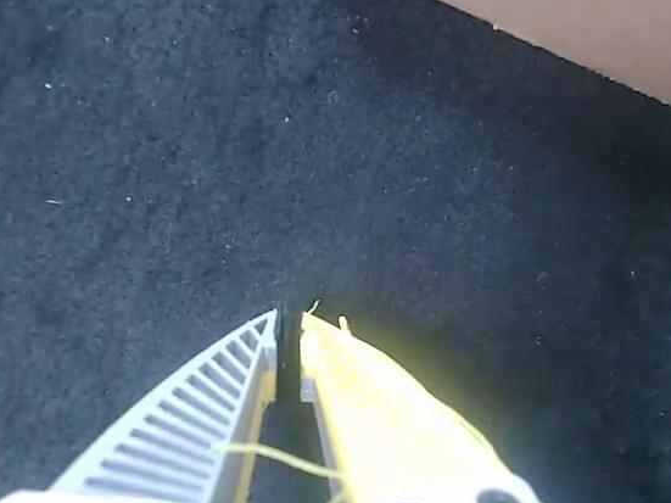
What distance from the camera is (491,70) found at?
14.1 cm

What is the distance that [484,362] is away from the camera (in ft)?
0.443

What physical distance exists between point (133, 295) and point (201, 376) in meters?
0.041

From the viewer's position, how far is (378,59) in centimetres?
14.1

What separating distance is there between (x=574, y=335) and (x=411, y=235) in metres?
0.047

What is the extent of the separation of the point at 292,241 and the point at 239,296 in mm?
19

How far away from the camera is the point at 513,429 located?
0.439 feet

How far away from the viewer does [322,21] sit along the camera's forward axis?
5.56 inches

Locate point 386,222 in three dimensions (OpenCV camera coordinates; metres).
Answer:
(0.013, -0.007, 0.137)

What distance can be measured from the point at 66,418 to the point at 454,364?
93 millimetres

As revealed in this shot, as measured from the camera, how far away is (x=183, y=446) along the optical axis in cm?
8.7

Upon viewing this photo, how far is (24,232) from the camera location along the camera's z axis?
135mm

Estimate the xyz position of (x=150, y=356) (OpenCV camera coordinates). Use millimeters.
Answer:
(-44, 25, 133)

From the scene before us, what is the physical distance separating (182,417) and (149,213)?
0.060 metres

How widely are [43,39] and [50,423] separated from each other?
9.4cm

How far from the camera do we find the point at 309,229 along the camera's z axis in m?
0.136

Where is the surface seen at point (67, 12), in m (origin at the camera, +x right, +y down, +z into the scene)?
(-0.067, -0.060, 0.140)

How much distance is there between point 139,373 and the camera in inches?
5.22
